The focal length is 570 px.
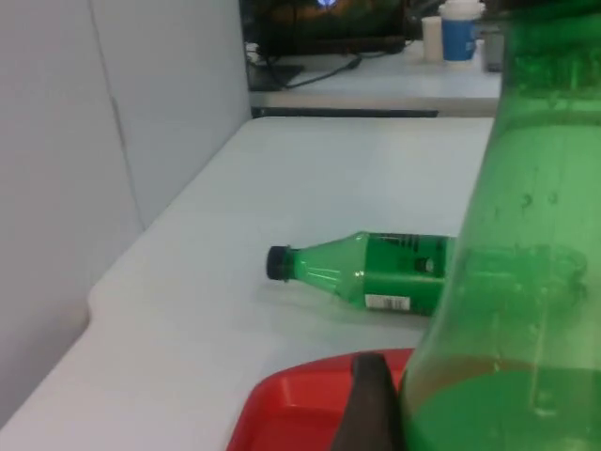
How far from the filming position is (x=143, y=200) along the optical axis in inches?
23.73

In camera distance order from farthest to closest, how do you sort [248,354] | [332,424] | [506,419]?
[248,354] > [332,424] > [506,419]

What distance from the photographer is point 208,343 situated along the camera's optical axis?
0.44 m

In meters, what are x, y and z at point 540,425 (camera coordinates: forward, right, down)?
(0.072, 0.029, 0.023)

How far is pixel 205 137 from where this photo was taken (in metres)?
0.75

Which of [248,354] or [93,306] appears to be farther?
[93,306]

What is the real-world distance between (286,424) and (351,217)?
28.0 centimetres

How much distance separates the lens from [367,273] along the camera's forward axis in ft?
1.41

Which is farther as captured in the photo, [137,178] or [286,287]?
[137,178]

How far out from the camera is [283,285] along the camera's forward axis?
50.2cm

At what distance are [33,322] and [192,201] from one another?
0.25 meters

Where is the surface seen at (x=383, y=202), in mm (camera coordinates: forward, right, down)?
(624, 86, -36)

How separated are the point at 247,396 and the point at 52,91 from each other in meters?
0.28

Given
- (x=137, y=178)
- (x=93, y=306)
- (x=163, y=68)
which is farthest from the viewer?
(x=163, y=68)

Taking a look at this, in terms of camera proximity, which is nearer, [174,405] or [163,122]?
[174,405]

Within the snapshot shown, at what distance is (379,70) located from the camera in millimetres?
1218

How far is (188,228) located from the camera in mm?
608

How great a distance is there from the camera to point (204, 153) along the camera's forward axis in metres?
0.75

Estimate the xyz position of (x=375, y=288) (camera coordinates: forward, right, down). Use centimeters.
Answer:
(43.2, 5.3, 4.0)

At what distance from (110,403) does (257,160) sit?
429 millimetres

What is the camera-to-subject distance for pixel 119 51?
54.5 cm

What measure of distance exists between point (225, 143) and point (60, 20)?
1.245 ft

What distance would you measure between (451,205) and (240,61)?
1.420 feet
